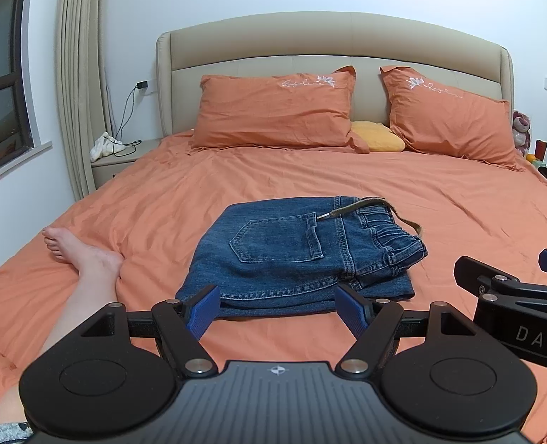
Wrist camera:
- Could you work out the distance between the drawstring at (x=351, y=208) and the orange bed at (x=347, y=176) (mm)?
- 278 millimeters
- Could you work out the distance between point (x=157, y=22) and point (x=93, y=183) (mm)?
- 1049 millimeters
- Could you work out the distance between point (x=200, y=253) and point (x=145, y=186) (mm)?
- 497 millimeters
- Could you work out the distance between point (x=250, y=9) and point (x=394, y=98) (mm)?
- 878 millimeters
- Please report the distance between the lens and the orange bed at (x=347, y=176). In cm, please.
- About 72.8 centimeters from the camera.
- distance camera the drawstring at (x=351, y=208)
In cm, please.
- Roughly 47.9 centimeters from the viewpoint.
